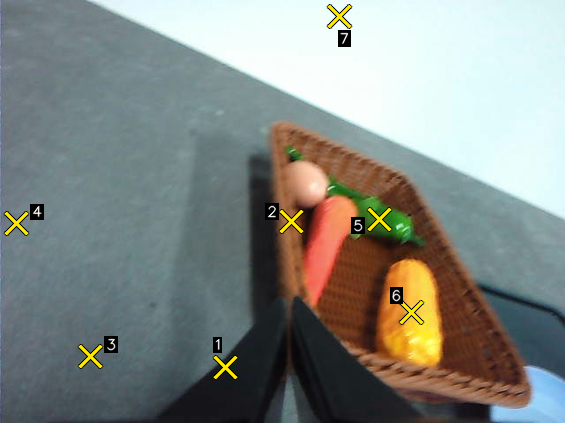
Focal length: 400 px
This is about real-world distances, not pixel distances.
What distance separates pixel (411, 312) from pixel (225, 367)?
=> approximately 24.3 cm
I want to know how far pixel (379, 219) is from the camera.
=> approximately 41.8 cm
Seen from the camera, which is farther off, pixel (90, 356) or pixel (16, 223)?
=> pixel (16, 223)
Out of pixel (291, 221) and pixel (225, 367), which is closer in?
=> pixel (225, 367)
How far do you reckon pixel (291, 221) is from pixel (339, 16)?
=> approximately 50.5 cm
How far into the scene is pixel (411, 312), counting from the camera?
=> approximately 29.8 cm
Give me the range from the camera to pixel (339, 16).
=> approximately 67.0 cm
